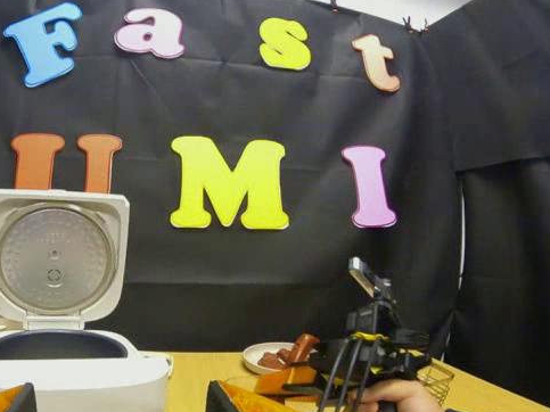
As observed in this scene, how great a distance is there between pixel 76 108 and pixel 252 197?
0.572 meters

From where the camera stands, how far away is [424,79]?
49.88 inches

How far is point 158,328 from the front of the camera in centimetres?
87.2

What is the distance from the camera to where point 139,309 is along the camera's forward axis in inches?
33.77

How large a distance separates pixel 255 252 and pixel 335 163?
0.390 meters

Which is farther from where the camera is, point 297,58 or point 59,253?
point 297,58

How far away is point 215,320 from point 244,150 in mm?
539

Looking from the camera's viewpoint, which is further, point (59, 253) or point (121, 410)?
point (59, 253)

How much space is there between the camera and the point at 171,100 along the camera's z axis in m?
0.972

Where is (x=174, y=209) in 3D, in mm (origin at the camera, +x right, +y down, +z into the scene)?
(-265, 12, 939)

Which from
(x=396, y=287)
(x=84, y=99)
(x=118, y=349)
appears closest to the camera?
(x=118, y=349)

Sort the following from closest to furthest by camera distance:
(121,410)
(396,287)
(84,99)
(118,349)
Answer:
(121,410) < (118,349) < (84,99) < (396,287)

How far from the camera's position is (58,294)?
48.5 centimetres

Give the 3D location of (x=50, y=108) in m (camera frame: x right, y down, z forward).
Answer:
(-0.602, -0.331, 0.847)

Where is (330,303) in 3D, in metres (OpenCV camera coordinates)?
(0.181, 0.316, 1.051)

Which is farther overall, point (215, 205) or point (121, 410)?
point (215, 205)

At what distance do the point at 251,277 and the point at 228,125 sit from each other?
0.485 m

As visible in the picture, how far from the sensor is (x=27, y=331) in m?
0.426

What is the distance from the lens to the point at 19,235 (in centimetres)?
42.8

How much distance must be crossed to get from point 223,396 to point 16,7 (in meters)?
1.338

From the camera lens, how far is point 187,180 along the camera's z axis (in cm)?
96.3

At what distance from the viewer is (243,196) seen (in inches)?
39.75

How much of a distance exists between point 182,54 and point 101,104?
304 millimetres
